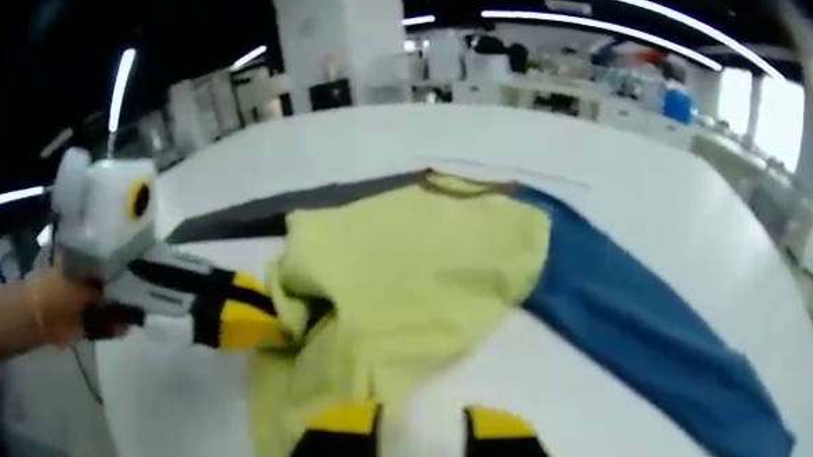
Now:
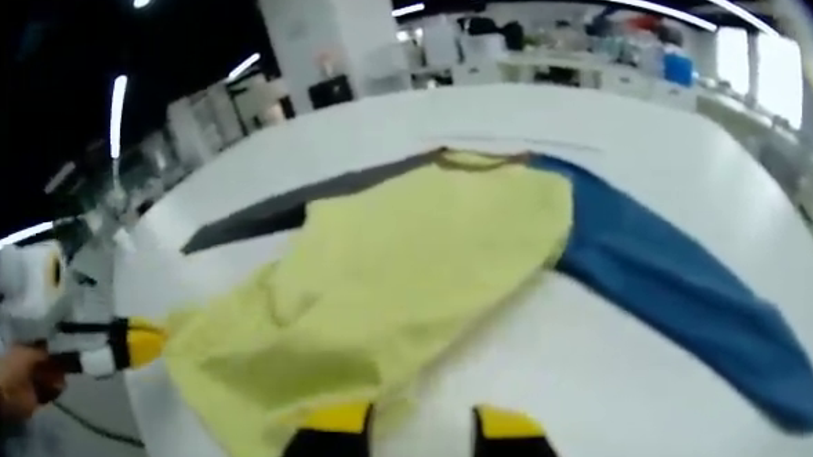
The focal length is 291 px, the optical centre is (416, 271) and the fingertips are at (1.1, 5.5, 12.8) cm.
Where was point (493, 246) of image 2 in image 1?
[464, 277]
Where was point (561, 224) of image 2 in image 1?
[535, 259]
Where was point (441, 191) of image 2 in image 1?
[421, 213]
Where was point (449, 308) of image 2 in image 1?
[427, 331]
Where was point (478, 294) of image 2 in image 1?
[454, 321]
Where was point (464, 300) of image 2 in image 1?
[441, 325]
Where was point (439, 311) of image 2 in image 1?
[418, 333]
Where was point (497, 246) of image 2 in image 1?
[468, 278]
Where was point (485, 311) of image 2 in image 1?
[460, 339]
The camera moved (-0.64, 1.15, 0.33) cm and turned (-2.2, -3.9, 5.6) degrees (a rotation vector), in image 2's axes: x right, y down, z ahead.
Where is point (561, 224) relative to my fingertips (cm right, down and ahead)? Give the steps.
In image 1: (535, 259)
Lens distortion: too large to triangulate
Estimated depth ≈ 20.9 cm
Right of the camera ≈ 11.5 cm
Down from the camera ≈ -3.7 cm
Offset = (right, down, depth) − fingertips = (11.5, -3.7, 20.9) − (1.1, 5.5, 12.8) = (10.4, -9.2, 8.1) cm
If I closed now, would that point be between the fingertips? no
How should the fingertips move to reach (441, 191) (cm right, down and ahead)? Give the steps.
In image 1: (421, 213)
Lens distortion: too large to triangulate
Estimated depth ≈ 30.6 cm
Right of the camera ≈ 2.6 cm
Down from the camera ≈ -8.7 cm
Offset = (right, down, depth) − fingertips = (2.6, -8.7, 30.6) − (1.1, 5.5, 12.8) = (1.5, -14.2, 17.8) cm
If I closed now, would that point be between the fingertips? no
